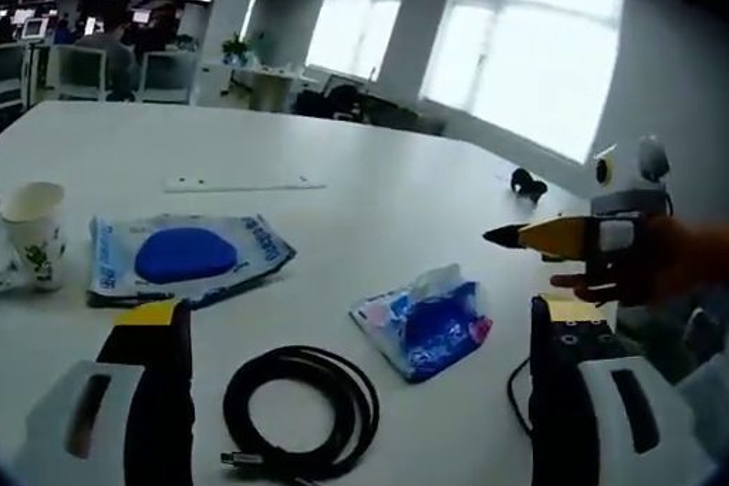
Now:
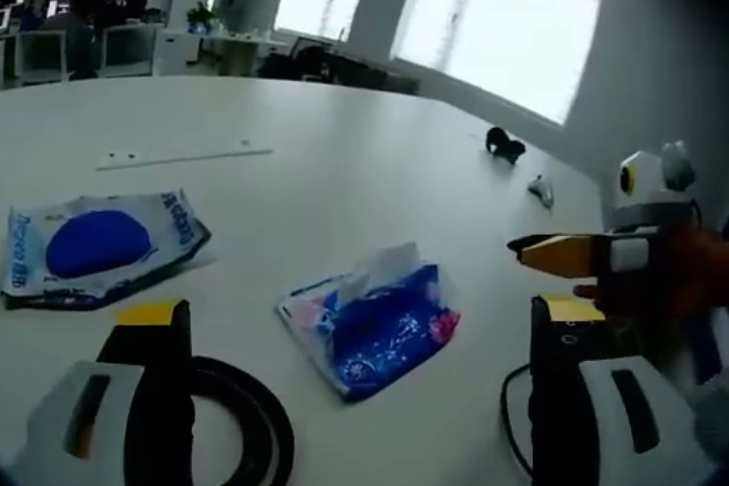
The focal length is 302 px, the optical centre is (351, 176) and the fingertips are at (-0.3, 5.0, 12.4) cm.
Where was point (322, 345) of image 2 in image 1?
[394, 337]
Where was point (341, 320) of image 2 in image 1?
[412, 315]
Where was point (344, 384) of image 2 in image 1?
[410, 367]
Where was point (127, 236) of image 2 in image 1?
[215, 251]
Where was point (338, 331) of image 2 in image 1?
[409, 324]
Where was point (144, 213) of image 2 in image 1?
[228, 233]
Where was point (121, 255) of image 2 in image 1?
[212, 266]
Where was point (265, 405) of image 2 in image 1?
[350, 383]
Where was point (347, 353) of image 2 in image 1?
[412, 344]
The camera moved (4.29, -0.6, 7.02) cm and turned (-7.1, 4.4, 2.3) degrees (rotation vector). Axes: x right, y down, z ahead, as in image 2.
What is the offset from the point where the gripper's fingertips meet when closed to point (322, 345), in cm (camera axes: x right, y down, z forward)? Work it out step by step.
Same point in image 1: (394, 337)
Lens distortion: large, but it mostly cancels out here
With the camera's turn undone = (394, 337) rotated by (7.1, -4.4, -2.3) degrees = (374, 289)
Disparity in y = 289 − 345 = -56 px
Pixels from centre = 289 − 176 = 113 px
Depth = (focal length × move down − pixels from centre × move ahead) / disparity = (302 × (-0.6) − 113 × 7.02) / (-56) = (-181.2 − 793.26) / (-56) = -974.46 / (-56) = 17.4 cm
Right of the camera ≈ -1.9 cm
Down from the camera ≈ 11.1 cm
Offset = (right, down, depth) − fingertips = (-1.9, 11.1, 17.4) − (-0.3, 5.0, 12.4) = (-1.6, 6.1, 5.0) cm
Between the fingers? no
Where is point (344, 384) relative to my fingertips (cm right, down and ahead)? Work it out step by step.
Same point in image 1: (410, 367)
Lens distortion: large, but it mostly cancels out here
With the camera's turn undone = (410, 367) rotated by (7.1, -4.4, -2.3) degrees = (389, 314)
Disparity in y = 314 − 384 = -70 px
Pixels from centre = 314 − 176 = 138 px
Depth = (focal length × move down − pixels from centre × move ahead) / disparity = (302 × (-0.6) − 138 × 7.02) / (-70) = (-181.2 − 968.76) / (-70) = -1149.96 / (-70) = 16.4 cm
Right of the camera ≈ -0.4 cm
Down from the camera ≈ 13.7 cm
Offset = (right, down, depth) − fingertips = (-0.4, 13.7, 16.4) − (-0.3, 5.0, 12.4) = (-0.1, 8.7, 4.0) cm
Between the fingers? no
